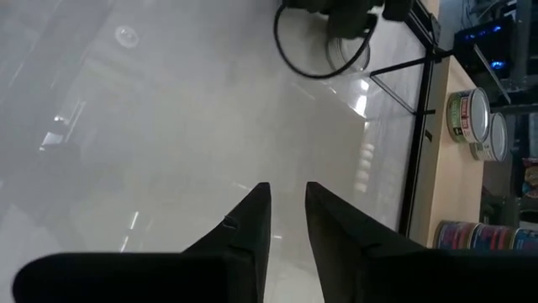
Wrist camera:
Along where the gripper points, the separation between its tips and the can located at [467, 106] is 0.305 meters.
